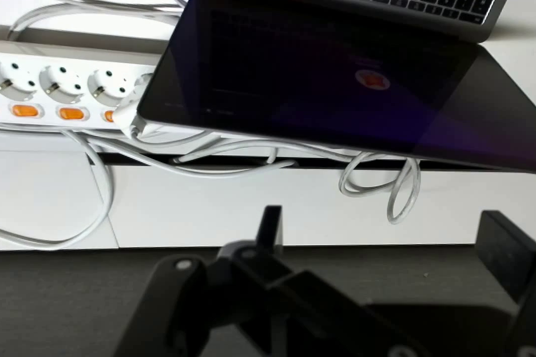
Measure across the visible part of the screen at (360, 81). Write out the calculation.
Real size ≈ 29.8 cm
Edges: (164, 54), (534, 105)
Size in pixels = √((534 − 164)² + (105 − 54)²) = 373 px
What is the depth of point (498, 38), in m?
0.406
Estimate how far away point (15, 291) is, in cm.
52.0
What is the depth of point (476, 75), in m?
0.334
